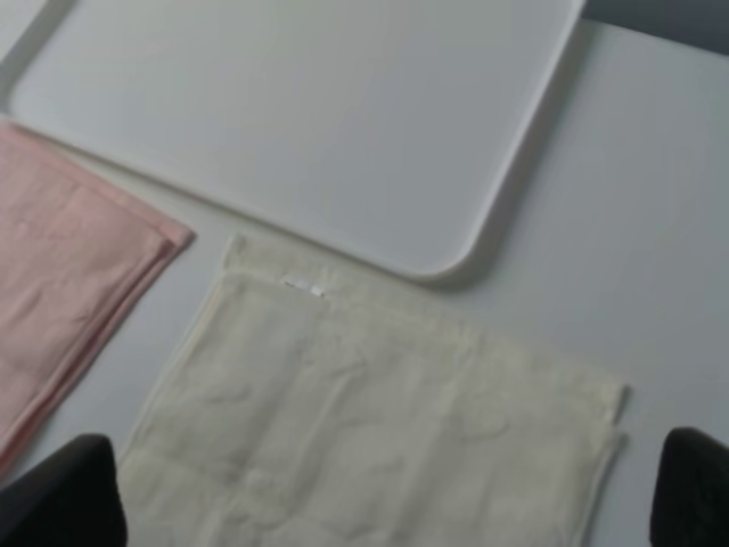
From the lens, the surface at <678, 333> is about 39.7 cm away.
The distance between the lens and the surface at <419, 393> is 39.5 cm.
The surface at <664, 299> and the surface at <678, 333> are 2.1 cm apart.
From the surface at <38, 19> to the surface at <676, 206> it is 46.9 cm.
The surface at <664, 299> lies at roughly 40.5 cm from the camera.
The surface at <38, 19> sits 52.3 cm from the camera.
